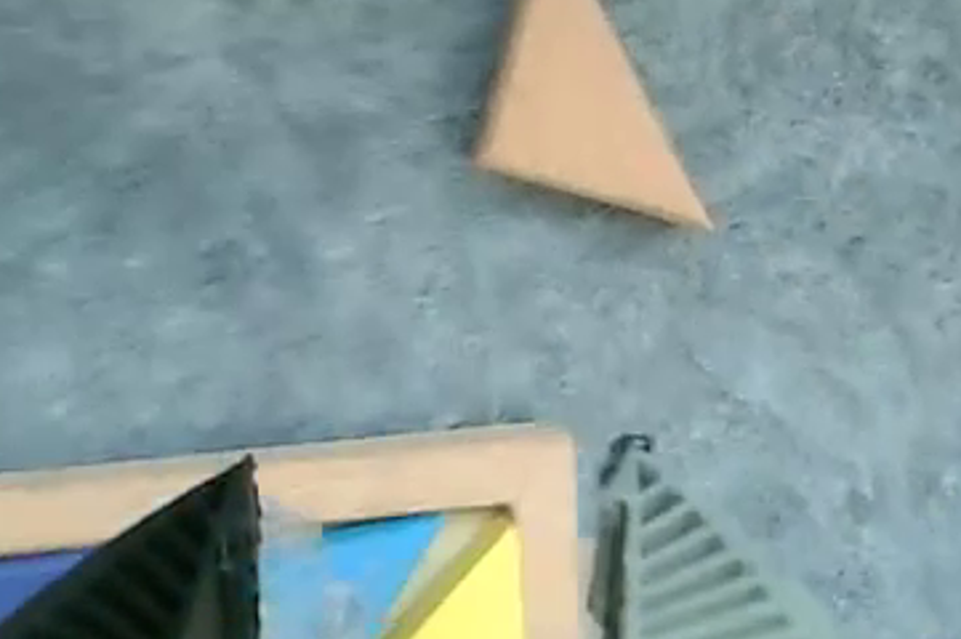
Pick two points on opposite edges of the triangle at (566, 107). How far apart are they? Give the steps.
Actual size ≈ 2.4 cm
Opposite edges: (476, 152), (633, 74)
Size in the image = √((633 − 476)² + (152 − 74)²) = 175 px
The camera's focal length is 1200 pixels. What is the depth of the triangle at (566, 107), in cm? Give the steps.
Distance = focal length × actual size / size in the image = 1200 × 2.4 / 175 = 16.5 cm
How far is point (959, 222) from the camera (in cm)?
17.6
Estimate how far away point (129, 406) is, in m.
0.178
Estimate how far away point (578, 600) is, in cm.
17.9
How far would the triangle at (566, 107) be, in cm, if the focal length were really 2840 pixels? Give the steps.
Distance = focal length × actual size / size in the image = 2840 × 2.4 / 175 = 38.9 cm
